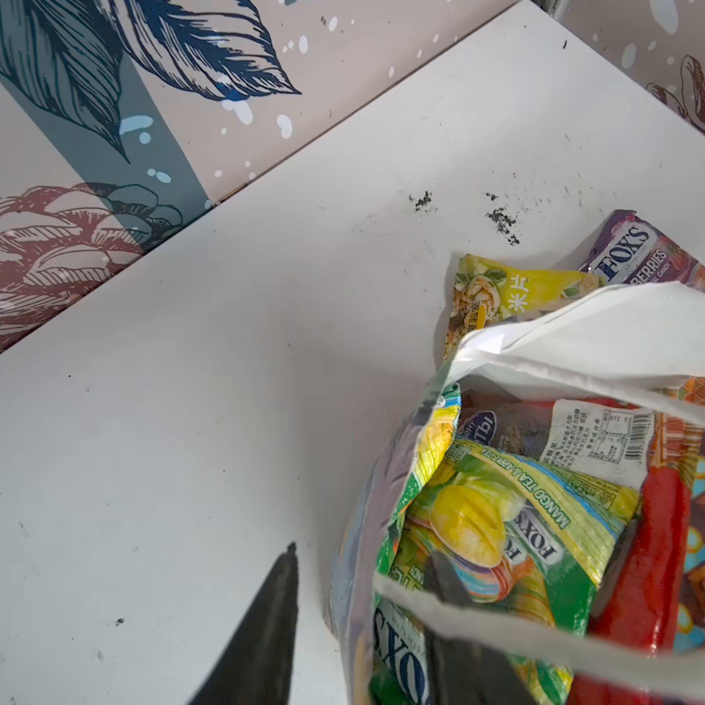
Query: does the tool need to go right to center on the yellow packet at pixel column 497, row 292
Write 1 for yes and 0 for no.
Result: 1
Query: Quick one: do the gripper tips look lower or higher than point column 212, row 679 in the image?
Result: higher
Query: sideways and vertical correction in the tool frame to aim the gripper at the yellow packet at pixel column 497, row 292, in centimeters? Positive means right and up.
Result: 13.4, -3.9
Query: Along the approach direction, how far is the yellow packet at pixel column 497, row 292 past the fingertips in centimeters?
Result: 29.1
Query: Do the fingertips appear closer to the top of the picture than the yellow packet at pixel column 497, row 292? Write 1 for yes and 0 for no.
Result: 0
